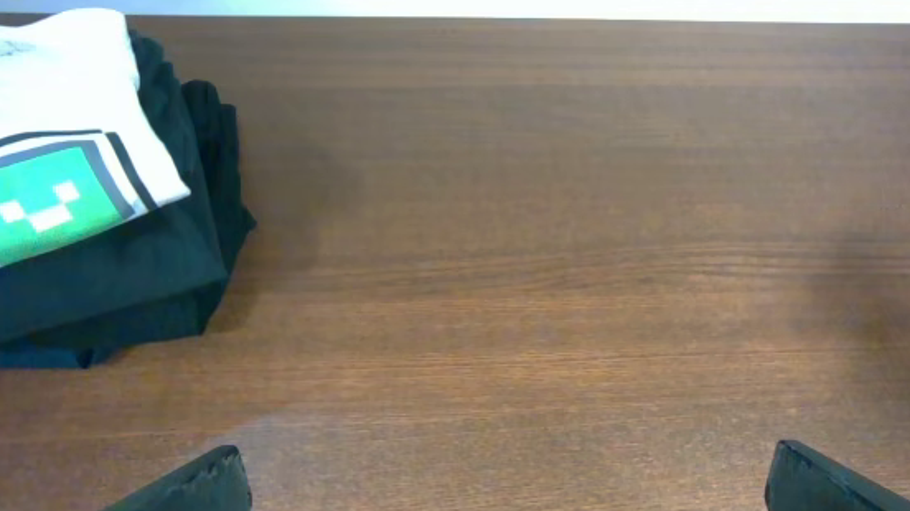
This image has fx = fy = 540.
The fingertips would draw even with the cloth at (79, 172) after a forward move of 211 mm.
To face the cloth at (79, 172) head-on, the hand should translate 234 mm left and 1 mm up.
